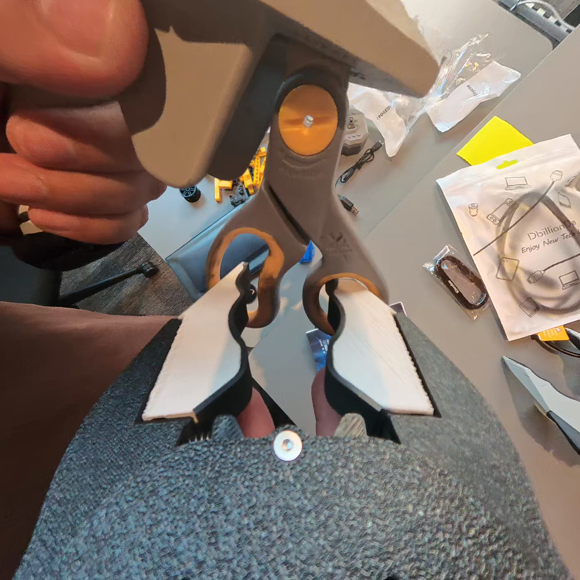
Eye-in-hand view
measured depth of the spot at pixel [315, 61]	6 cm
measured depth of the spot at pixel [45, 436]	13 cm
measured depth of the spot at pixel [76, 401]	15 cm
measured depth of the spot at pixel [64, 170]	8 cm
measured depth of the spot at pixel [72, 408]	15 cm
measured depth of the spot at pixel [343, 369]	7 cm
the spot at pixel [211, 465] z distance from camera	5 cm
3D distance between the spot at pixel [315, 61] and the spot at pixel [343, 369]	8 cm
